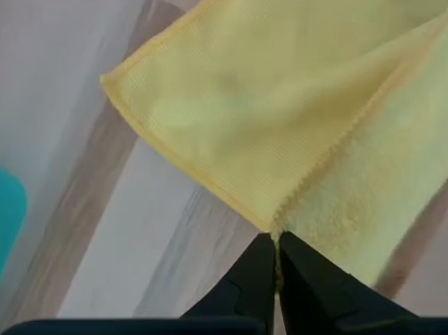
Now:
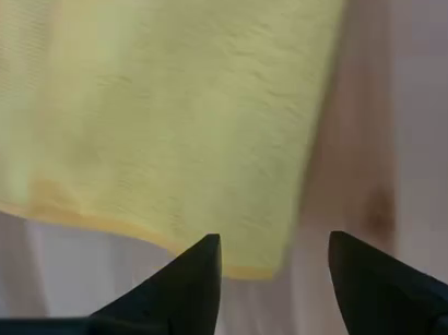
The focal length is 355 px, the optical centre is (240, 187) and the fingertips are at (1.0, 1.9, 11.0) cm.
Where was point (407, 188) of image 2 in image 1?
[421, 271]
